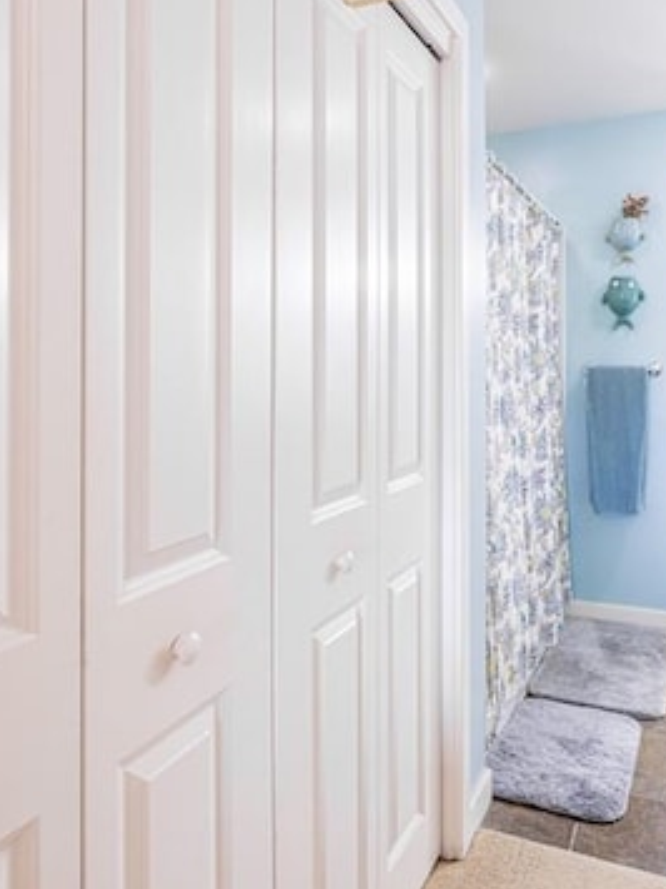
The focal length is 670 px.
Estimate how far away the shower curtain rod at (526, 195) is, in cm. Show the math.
Endpoints: (487, 159), (559, 229)
Real size ≈ 36.8 cm
Size in the image = √((559 - 487)² + (229 - 159)²) = 100 px
Depth = focal length · real size / size in the image = 670 · 36.8 / 100 = 246.6 cm
